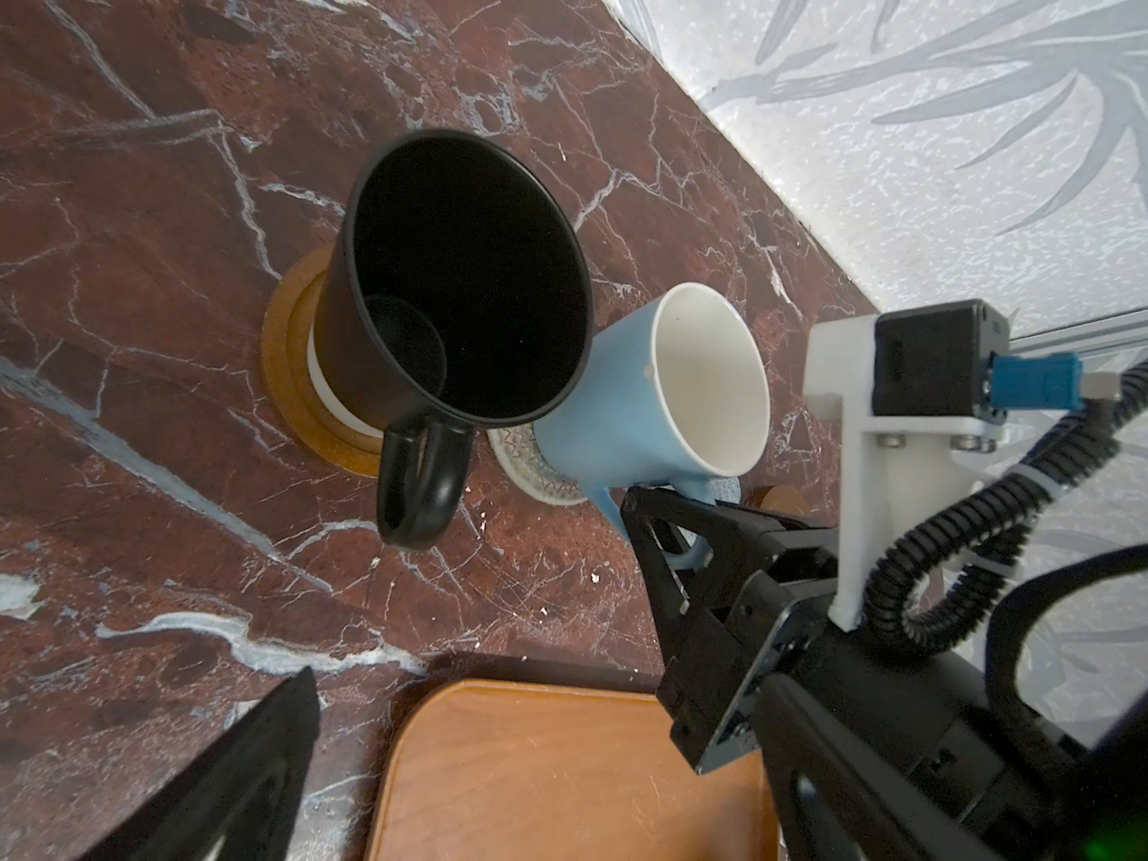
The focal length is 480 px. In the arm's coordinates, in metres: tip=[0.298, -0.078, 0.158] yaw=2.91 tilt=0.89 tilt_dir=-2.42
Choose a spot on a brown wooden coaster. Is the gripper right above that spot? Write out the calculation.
Brown wooden coaster: pixel (289, 357)
Spot straight below the gripper: (330, 618)
Error right in the picture ~ -0.028 m
Error up in the picture ~ 0.102 m
Picture right, in the arm's axes = (cos(yaw), sin(yaw)) = (cos(2.91), sin(2.91)) = (-0.973, 0.230)
Picture up, in the arm's axes = (-sin(yaw), cos(yaw)) = (-0.230, -0.973)
Move = error right * picture right + error up * picture up = -0.028 * (-0.973, 0.230) + 0.102 * (-0.230, -0.973) = (0.004, -0.106) m
New position = tip + move = (0.298, -0.078) + (0.004, -0.106) = (0.302, -0.184) m
Length of the move = sqrt(0.004**2 + (-0.106)**2) = 0.106 m
Lined up (within 0.02 m)? 0.106 >= 0.02, so no
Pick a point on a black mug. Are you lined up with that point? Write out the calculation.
Black mug: pixel (468, 298)
Spot straight below the gripper: (330, 618)
Error right in the picture ~ 0.034 m
Error up in the picture ~ 0.130 m
Picture right, in the arm's axes = (cos(yaw), sin(yaw)) = (cos(2.91), sin(2.91)) = (-0.973, 0.230)
Picture up, in the arm's axes = (-sin(yaw), cos(yaw)) = (-0.230, -0.973)
Move = error right * picture right + error up * picture up = 0.034 * (-0.973, 0.230) + 0.130 * (-0.230, -0.973) = (-0.063, -0.119) m
New position = tip + move = (0.298, -0.078) + (-0.063, -0.119) = (0.235, -0.197) m
Length of the move = sqrt((-0.063)**2 + (-0.119)**2) = 0.135 m
Lined up (within 0.02 m)? 0.135 >= 0.02, so no
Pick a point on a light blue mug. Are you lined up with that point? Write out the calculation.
Light blue mug: pixel (625, 402)
Spot straight below the gripper: (330, 618)
Error right in the picture ~ 0.087 m
Error up in the picture ~ 0.083 m
Picture right, in the arm's axes = (cos(yaw), sin(yaw)) = (cos(2.91), sin(2.91)) = (-0.973, 0.230)
Picture up, in the arm's axes = (-sin(yaw), cos(yaw)) = (-0.230, -0.973)
Move = error right * picture right + error up * picture up = 0.087 * (-0.973, 0.230) + 0.083 * (-0.230, -0.973) = (-0.104, -0.061) m
New position = tip + move = (0.298, -0.078) + (-0.104, -0.061) = (0.194, -0.139) m
Length of the move = sqrt((-0.104)**2 + (-0.061)**2) = 0.121 m
Lined up (within 0.02 m)? 0.121 >= 0.02, so no
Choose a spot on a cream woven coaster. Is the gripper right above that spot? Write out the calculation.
Cream woven coaster: pixel (521, 471)
Spot straight below the gripper: (330, 618)
Error right in the picture ~ 0.093 m
Error up in the picture ~ 0.067 m
Picture right, in the arm's axes = (cos(yaw), sin(yaw)) = (cos(2.91), sin(2.91)) = (-0.973, 0.230)
Picture up, in the arm's axes = (-sin(yaw), cos(yaw)) = (-0.230, -0.973)
Move = error right * picture right + error up * picture up = 0.093 * (-0.973, 0.230) + 0.067 * (-0.230, -0.973) = (-0.106, -0.044) m
New position = tip + move = (0.298, -0.078) + (-0.106, -0.044) = (0.192, -0.122) m
Length of the move = sqrt((-0.106)**2 + (-0.044)**2) = 0.115 m
Lined up (within 0.02 m)? 0.115 >= 0.02, so no
